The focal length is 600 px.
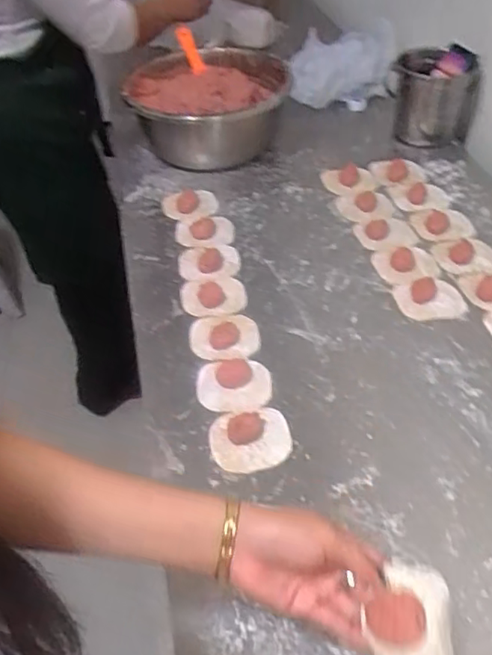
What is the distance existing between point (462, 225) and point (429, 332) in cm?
23.0

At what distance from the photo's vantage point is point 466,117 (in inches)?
40.50

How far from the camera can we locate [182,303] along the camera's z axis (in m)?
0.79

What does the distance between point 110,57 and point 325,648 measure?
1038 mm

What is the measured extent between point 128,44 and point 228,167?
0.37 m

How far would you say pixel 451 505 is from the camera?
57.7 cm

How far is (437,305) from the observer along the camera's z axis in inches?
30.02

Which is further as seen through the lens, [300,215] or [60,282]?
[60,282]

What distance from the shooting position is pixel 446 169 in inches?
38.06

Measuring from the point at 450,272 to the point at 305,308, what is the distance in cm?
20.3

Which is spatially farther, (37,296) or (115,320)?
(37,296)

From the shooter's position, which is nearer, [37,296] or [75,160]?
[75,160]

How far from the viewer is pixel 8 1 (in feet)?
3.09

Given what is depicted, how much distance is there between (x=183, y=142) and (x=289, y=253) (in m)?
0.29

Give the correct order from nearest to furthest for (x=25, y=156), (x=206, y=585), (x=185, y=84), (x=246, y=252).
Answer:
1. (x=206, y=585)
2. (x=246, y=252)
3. (x=185, y=84)
4. (x=25, y=156)

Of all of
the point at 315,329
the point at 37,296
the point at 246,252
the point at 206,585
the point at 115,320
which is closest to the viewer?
the point at 206,585

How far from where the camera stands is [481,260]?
2.697ft

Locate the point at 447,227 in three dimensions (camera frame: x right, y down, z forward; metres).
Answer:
(0.296, -0.147, 0.875)

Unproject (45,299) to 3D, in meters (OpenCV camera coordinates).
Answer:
(-0.647, -0.090, 1.935)

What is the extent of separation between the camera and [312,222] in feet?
2.97

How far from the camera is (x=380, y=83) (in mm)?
1091

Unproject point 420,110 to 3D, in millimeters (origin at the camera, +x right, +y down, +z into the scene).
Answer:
(307, -381, 1039)

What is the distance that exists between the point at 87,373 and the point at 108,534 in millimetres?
1124
